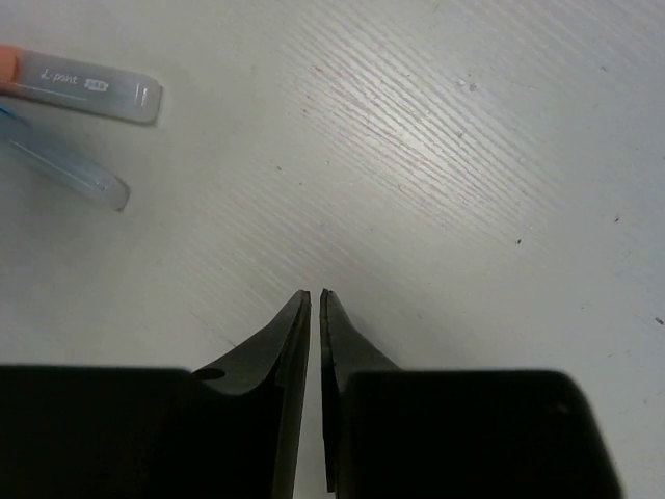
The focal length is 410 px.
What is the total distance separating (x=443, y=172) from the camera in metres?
0.20

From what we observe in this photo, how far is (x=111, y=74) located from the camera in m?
0.21

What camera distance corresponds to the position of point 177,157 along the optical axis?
0.21m

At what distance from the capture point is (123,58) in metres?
0.21

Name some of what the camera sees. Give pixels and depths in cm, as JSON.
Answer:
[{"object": "orange-capped", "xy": [88, 87], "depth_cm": 20.5}]

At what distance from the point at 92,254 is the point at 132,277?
0.03m

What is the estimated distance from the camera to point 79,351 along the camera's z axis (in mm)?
234

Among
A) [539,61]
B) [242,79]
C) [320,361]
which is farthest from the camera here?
[242,79]

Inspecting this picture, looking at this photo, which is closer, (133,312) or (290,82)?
(290,82)

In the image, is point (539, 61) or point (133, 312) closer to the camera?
point (539, 61)

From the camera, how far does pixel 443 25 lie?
19.0 cm

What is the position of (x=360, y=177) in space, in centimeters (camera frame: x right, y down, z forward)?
(1.3, -3.9, 20.1)

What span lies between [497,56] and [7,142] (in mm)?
251

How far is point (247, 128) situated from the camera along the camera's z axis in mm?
208

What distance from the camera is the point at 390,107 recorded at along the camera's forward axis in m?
0.20

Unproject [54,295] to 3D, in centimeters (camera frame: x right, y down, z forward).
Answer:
(-16.1, 2.3, 23.3)

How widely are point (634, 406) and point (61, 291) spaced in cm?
30.7
